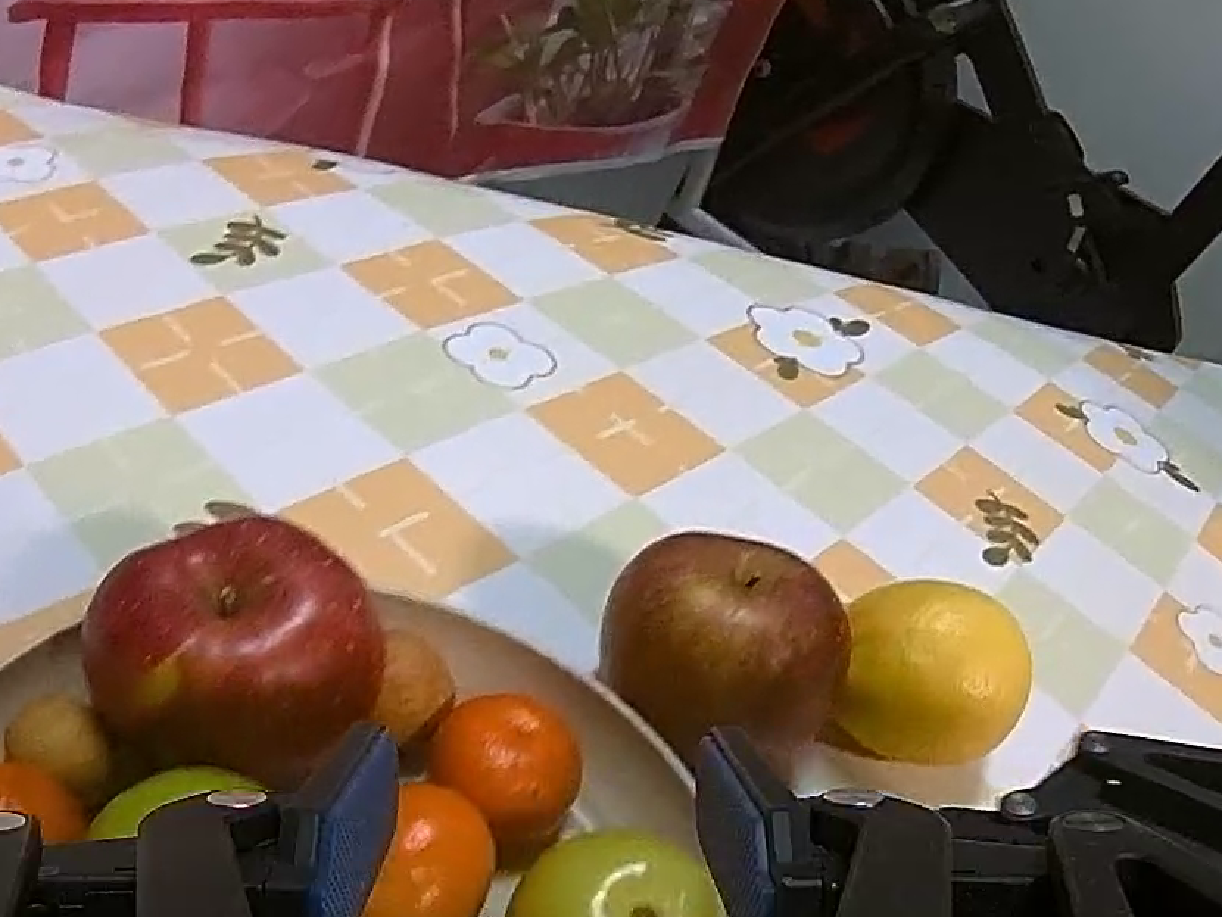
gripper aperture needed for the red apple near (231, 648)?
6.6 centimetres
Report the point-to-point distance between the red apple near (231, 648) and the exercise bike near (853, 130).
134.8 centimetres
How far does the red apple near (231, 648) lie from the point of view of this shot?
21.6 centimetres
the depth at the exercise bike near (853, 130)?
136.9 centimetres
